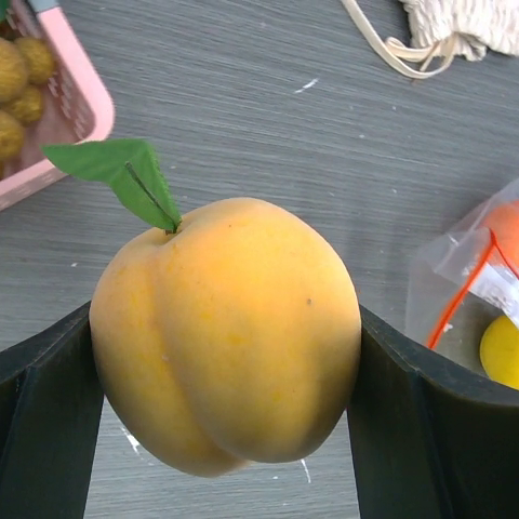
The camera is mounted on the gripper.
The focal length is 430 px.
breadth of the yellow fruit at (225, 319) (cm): 7
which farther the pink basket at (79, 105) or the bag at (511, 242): bag
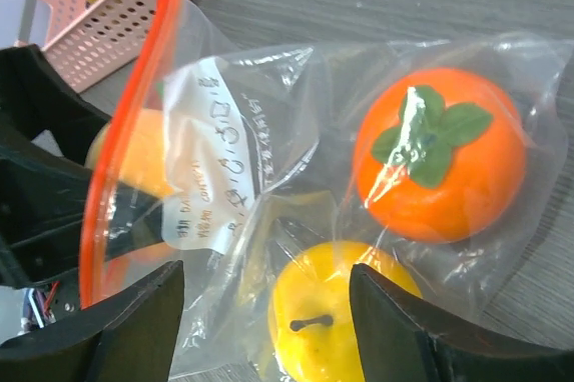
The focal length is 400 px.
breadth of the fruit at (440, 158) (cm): 8
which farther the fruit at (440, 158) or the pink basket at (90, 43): pink basket
